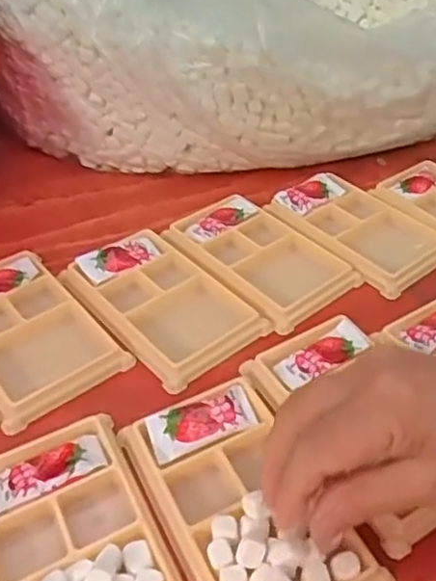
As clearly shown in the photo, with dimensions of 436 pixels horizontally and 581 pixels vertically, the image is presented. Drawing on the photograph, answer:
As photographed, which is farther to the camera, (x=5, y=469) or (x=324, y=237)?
(x=324, y=237)

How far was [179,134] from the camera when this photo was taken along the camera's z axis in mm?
522

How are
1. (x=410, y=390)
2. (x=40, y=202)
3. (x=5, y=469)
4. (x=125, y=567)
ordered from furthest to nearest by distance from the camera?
1. (x=40, y=202)
2. (x=5, y=469)
3. (x=125, y=567)
4. (x=410, y=390)

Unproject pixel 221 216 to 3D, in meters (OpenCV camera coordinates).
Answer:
(0.003, -0.057, 0.493)

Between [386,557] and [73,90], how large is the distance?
16.24 inches

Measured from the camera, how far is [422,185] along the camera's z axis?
517 millimetres

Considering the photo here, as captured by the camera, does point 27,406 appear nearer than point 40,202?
Yes

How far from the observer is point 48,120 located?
55.9cm

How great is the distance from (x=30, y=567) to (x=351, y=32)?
1.318ft

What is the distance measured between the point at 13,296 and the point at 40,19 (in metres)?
0.232

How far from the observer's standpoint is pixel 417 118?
53.1 centimetres

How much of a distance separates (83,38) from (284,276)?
243 millimetres

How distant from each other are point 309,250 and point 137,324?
138 mm

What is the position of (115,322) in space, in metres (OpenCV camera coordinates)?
(-0.065, 0.020, 0.421)

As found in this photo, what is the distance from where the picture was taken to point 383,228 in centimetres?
49.4

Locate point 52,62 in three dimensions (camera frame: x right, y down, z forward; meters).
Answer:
(-0.134, -0.186, 0.523)

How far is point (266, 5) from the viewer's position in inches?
18.19

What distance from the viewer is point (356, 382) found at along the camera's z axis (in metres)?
0.271

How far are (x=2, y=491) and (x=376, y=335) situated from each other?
0.742ft

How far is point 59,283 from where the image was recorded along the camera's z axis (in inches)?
17.81

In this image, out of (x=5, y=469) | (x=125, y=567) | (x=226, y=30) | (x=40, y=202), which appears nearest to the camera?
(x=125, y=567)

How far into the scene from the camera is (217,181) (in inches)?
21.57

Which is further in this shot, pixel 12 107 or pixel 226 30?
pixel 12 107
